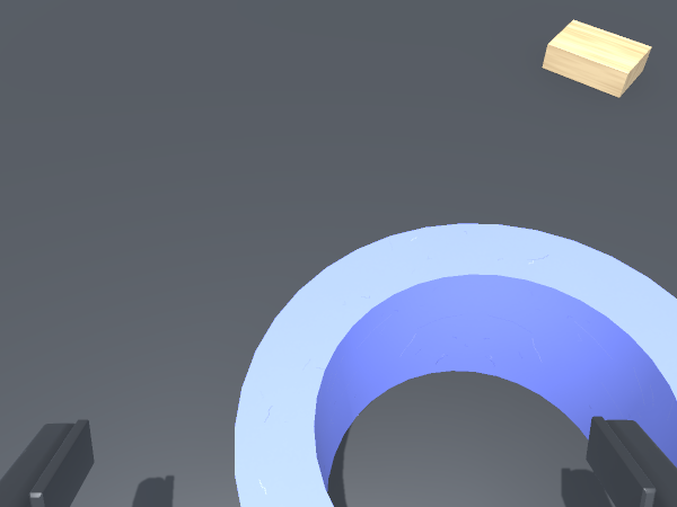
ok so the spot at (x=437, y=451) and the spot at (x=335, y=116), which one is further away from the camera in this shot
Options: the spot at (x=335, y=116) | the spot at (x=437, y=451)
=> the spot at (x=335, y=116)
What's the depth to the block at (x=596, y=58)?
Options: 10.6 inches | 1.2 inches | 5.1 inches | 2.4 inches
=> 10.6 inches
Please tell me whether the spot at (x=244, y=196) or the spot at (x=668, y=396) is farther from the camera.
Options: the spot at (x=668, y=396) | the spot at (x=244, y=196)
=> the spot at (x=244, y=196)
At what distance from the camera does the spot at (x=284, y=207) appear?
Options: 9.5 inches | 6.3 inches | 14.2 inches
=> 9.5 inches
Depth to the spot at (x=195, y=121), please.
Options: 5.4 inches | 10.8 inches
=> 10.8 inches
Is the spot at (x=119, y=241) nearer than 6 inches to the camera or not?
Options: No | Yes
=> No
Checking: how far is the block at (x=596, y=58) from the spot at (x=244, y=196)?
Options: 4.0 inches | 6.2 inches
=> 6.2 inches
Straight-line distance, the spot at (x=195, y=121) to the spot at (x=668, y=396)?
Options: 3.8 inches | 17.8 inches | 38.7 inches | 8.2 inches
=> 8.2 inches
